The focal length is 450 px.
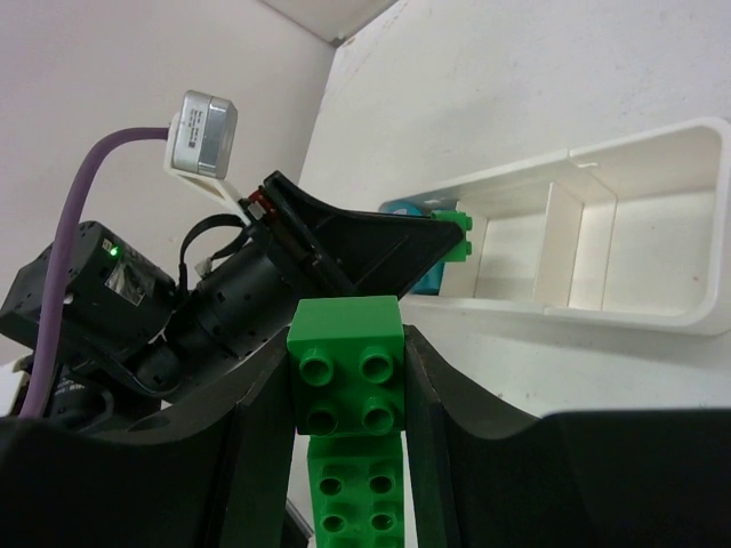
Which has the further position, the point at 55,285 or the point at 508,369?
the point at 508,369

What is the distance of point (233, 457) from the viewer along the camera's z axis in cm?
7.2

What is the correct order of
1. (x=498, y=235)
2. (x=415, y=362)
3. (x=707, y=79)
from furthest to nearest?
(x=498, y=235), (x=707, y=79), (x=415, y=362)

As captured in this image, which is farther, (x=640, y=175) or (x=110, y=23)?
(x=110, y=23)

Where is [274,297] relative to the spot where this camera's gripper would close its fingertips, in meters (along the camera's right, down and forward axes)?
(-0.047, -0.008, 0.103)

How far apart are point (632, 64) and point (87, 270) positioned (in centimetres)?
35.9

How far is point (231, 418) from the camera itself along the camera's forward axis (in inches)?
3.05

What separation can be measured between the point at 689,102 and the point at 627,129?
0.04m

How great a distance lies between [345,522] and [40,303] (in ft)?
0.57

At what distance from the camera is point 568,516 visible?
3.3 cm

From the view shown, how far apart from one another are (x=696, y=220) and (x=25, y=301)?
1.157 ft

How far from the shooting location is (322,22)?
2.621ft

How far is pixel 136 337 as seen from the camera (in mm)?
233

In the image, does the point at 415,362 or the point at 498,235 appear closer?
the point at 415,362

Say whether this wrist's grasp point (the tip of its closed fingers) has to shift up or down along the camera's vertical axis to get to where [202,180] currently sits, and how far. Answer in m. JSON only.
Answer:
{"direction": "up", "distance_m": 0.071}

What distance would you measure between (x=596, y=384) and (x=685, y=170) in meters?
0.13

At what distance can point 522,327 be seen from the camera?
1.079 feet

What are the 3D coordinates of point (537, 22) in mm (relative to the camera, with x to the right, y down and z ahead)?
(151, -227, 396)

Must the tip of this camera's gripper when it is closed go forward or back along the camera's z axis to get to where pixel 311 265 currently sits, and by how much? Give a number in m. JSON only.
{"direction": "forward", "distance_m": 0.095}

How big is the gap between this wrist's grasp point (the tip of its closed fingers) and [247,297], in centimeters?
12.0

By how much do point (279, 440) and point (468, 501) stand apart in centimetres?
6.0

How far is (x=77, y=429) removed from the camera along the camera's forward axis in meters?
0.25

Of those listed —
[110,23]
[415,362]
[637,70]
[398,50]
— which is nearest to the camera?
[415,362]

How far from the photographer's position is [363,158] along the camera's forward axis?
0.61 meters

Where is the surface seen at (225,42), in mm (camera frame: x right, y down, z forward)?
(-246, -407, 775)

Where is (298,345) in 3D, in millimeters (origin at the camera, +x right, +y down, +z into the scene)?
(-19, 19, 124)

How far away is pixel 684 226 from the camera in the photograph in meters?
0.25
